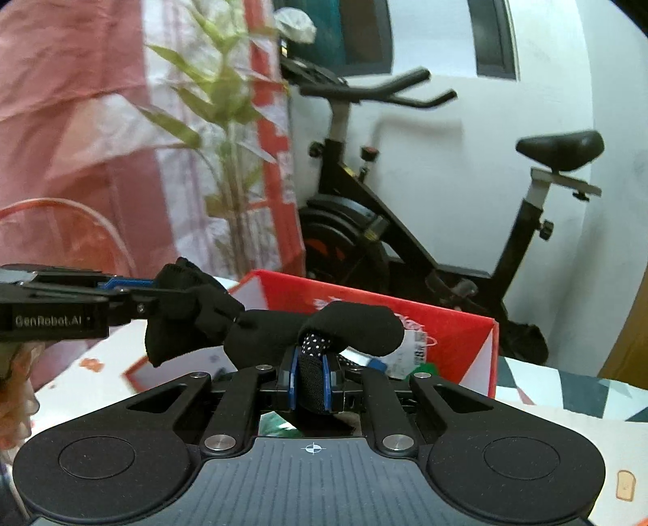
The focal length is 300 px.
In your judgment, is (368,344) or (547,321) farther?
(547,321)

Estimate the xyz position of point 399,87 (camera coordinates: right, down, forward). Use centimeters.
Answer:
(16.5, -36.7, 46.6)

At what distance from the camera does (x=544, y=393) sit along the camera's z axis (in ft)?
0.990

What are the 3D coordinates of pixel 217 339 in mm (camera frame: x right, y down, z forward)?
(-60, 36, 183)

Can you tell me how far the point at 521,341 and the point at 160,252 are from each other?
1163 millimetres

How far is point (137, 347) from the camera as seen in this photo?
1.515 feet

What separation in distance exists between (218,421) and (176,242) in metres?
0.589

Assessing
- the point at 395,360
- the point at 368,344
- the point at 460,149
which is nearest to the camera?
the point at 368,344

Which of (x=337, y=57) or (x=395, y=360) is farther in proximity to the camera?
(x=337, y=57)

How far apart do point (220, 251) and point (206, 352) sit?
405 millimetres

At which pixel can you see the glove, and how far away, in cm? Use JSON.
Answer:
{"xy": [259, 327], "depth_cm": 16.6}

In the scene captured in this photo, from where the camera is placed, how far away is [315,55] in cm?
105.9

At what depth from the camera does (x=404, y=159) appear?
97.7 centimetres

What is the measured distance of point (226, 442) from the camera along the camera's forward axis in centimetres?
6.1

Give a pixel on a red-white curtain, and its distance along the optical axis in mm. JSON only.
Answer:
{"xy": [81, 121], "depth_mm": 335}

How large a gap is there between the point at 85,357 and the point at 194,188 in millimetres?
406

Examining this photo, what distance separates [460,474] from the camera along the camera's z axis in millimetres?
46

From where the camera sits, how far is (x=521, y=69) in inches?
23.36

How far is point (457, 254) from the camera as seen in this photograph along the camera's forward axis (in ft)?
3.323
